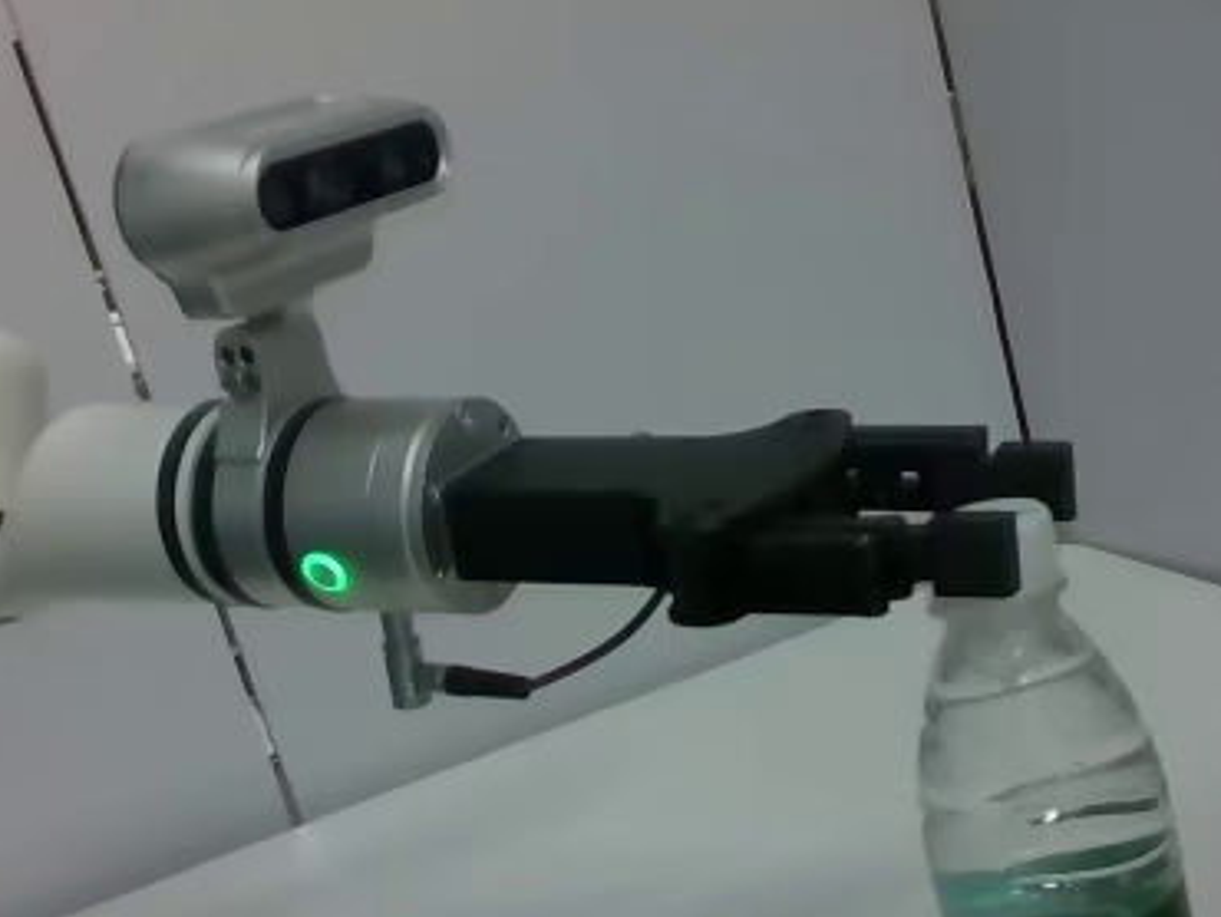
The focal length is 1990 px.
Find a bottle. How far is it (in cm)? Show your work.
Position in the image: (1054, 852)
Opposite edges: (938, 893), (1177, 843)
Size in the image = √((1177 − 938)² + (893 − 843)²) = 244 px
True size ≈ 5.8 cm
Distance from the camera = focal length × true size / size in the image = 1990 × 5.8 / 244 = 47.3 cm
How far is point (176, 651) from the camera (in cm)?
87.6
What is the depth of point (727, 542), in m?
0.449
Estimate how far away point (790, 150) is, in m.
0.926
